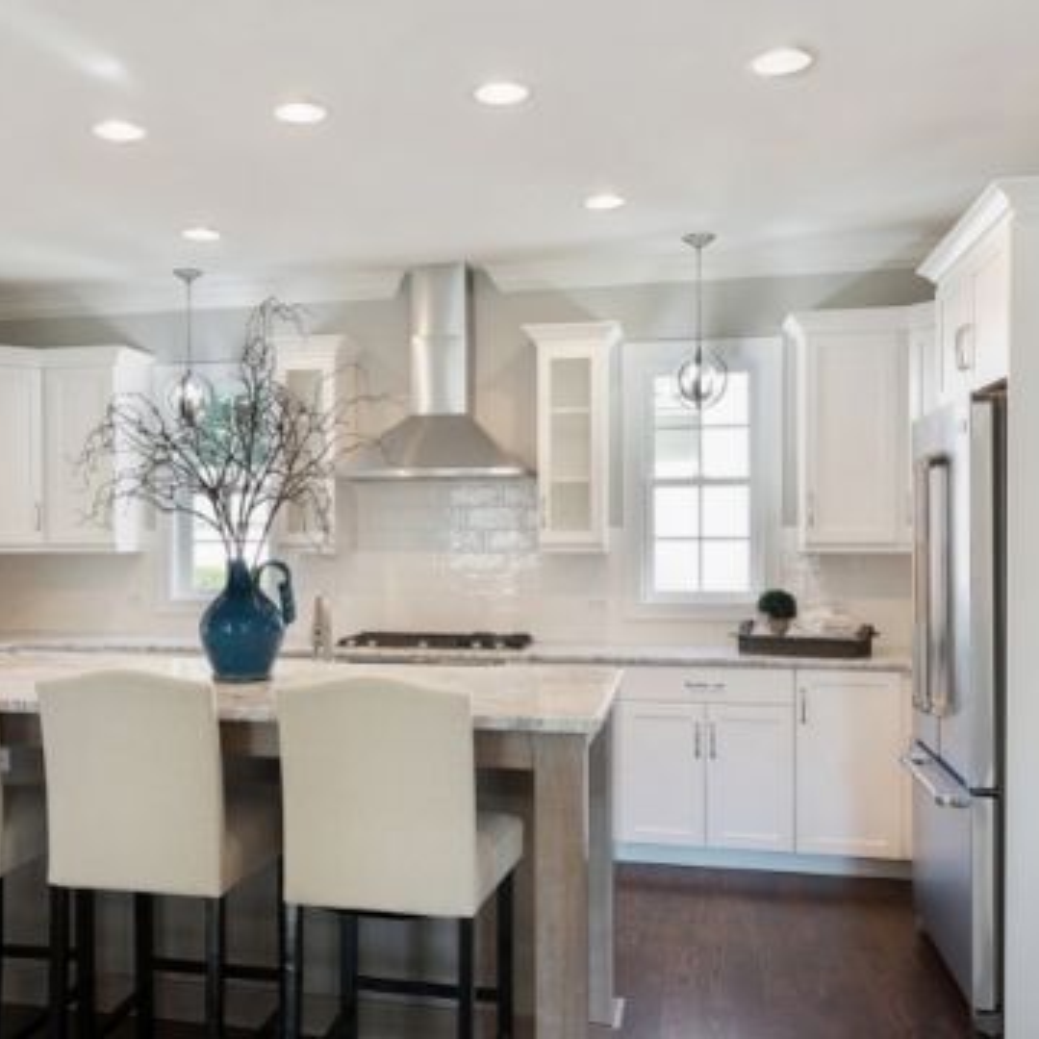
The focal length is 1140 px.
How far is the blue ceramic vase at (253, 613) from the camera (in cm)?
322.1
